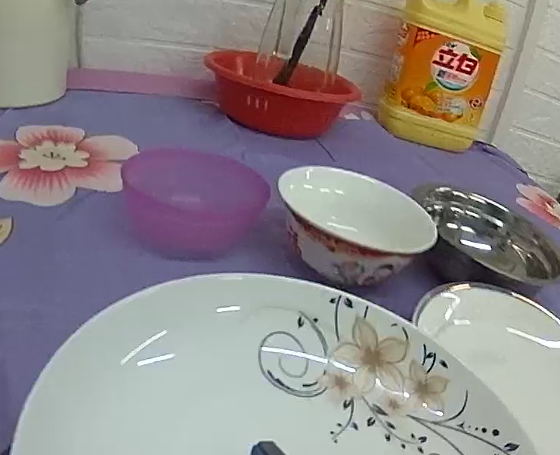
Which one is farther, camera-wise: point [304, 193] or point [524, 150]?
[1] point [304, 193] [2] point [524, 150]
[2]
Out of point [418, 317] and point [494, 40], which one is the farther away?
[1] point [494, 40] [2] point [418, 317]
[1]
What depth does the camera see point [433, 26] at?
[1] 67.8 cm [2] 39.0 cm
[1]
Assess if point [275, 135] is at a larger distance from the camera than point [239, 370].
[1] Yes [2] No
[1]
